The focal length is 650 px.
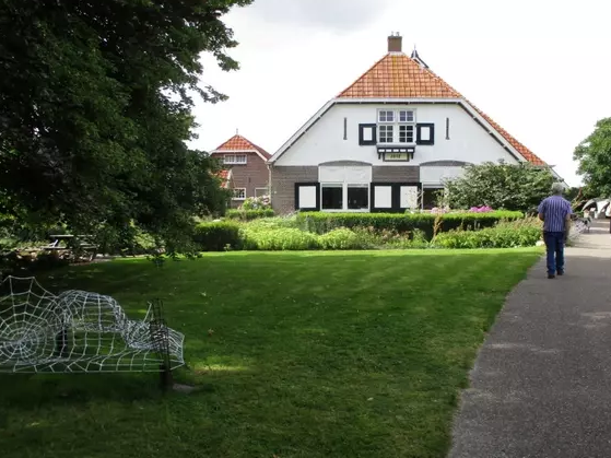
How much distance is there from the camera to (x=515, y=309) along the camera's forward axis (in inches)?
319

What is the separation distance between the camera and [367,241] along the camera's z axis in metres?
20.9

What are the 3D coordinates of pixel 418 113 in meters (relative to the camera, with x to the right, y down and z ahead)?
(5.44, -5.59, 31.08)

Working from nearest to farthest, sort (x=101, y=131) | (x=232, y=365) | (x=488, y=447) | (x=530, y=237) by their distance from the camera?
(x=488, y=447)
(x=232, y=365)
(x=101, y=131)
(x=530, y=237)

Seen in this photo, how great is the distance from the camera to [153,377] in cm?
524

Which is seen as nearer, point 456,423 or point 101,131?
point 456,423

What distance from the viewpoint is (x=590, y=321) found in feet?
24.2

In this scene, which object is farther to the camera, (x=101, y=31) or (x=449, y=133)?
(x=449, y=133)

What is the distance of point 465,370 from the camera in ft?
17.9

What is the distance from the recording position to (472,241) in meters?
19.3

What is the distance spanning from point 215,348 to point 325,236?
571 inches

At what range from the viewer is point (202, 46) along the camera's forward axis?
9521 millimetres

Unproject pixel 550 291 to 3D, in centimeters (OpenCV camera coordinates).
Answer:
(362, 92, 950)

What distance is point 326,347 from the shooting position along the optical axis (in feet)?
20.5

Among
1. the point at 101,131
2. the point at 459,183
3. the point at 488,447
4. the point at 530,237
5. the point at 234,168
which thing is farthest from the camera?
the point at 234,168

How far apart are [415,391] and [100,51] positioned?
565 centimetres

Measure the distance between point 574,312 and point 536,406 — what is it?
3816mm

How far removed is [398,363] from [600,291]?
5254 mm

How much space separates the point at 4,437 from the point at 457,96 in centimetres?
2892

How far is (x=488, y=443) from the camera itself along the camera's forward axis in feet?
12.8

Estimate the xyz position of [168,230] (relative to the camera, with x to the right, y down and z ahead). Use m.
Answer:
(-2.21, 0.02, 10.48)

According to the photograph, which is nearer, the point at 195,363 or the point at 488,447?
the point at 488,447

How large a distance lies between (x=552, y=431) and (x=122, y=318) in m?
3.59
